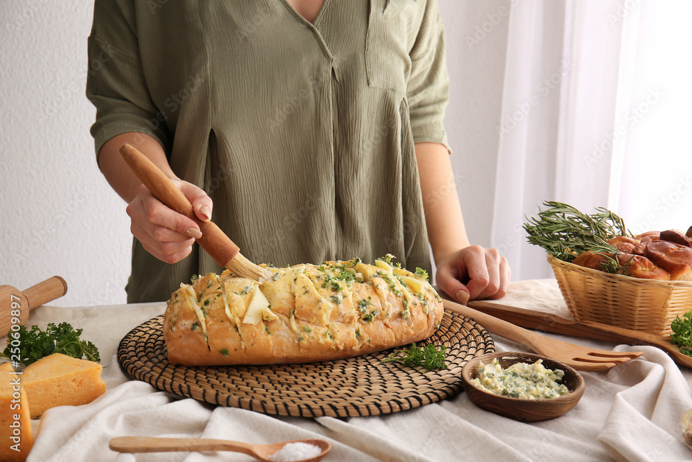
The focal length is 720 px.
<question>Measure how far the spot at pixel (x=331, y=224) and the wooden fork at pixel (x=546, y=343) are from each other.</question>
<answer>It's about 38 cm.</answer>
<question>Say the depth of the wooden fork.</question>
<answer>I'd say 77 cm.</answer>
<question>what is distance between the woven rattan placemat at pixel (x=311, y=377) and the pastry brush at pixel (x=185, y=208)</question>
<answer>21 cm</answer>
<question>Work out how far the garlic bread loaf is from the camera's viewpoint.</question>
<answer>Looks like 74 cm.</answer>
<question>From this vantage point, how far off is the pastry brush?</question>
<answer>Around 72 cm.</answer>
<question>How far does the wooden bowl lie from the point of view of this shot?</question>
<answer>63 cm, roughly.</answer>
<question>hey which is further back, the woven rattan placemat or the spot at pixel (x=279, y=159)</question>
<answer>Looks like the spot at pixel (x=279, y=159).</answer>
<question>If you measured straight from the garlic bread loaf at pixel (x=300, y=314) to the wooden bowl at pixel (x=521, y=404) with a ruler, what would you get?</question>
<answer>Around 24 cm.</answer>
